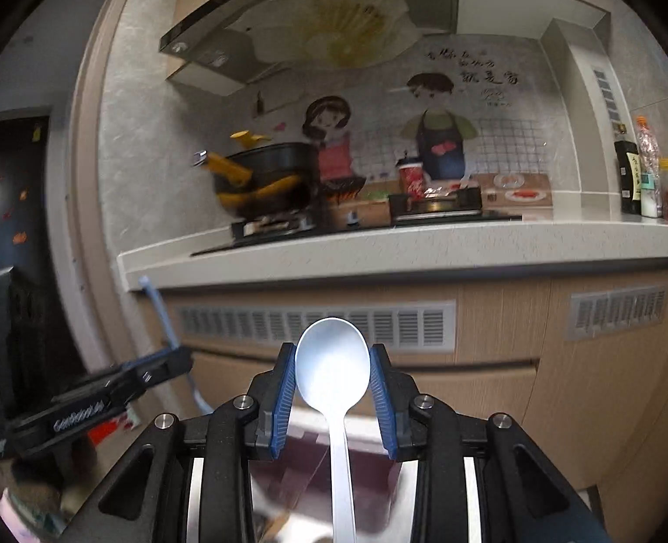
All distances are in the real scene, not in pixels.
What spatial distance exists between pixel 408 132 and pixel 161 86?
2.950 ft

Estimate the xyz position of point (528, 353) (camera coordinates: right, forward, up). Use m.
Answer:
(0.301, 0.321, -0.123)

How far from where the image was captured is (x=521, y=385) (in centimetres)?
33.3

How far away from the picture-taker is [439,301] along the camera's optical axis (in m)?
0.356

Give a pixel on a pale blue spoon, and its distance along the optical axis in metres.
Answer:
[332,369], 0.119 metres

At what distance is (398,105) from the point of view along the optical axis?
2.561 ft

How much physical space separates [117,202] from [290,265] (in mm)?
606

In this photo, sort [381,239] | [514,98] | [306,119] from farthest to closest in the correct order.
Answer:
[306,119]
[514,98]
[381,239]

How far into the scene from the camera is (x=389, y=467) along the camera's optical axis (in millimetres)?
244

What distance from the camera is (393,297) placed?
378 millimetres

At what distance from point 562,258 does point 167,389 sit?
1003 millimetres

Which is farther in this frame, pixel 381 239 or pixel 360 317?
pixel 360 317

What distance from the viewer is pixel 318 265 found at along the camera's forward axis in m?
0.376

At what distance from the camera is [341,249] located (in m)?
0.359

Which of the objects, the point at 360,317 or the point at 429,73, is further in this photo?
the point at 429,73

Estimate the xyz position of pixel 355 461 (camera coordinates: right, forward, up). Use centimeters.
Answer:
(2.7, 26.5, -22.8)

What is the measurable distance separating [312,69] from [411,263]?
3.097 ft

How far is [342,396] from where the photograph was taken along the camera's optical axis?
0.360 ft
